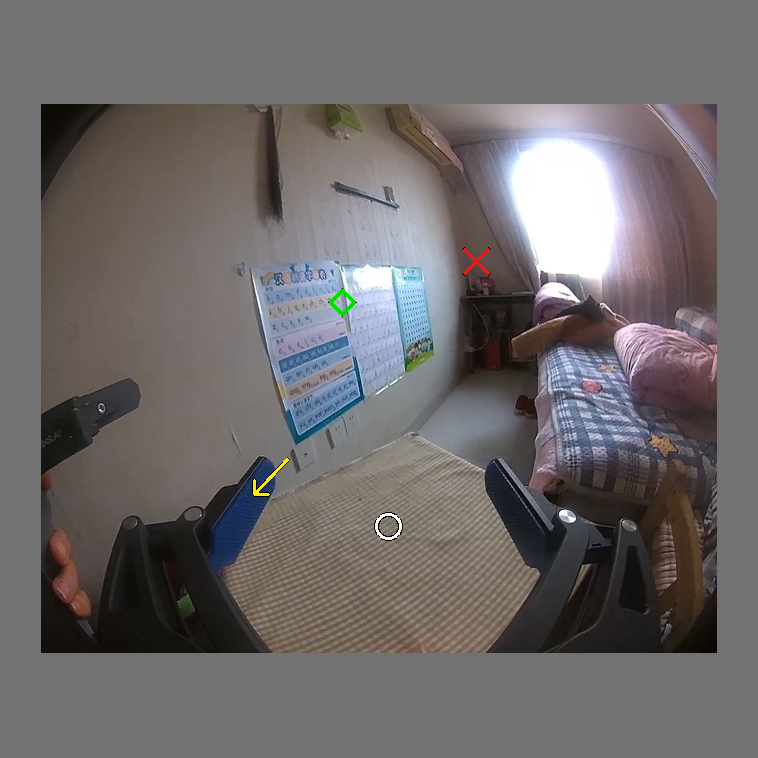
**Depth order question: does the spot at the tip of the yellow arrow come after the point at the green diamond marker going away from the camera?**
No.

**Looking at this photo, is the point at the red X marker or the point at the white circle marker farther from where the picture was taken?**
The point at the red X marker.

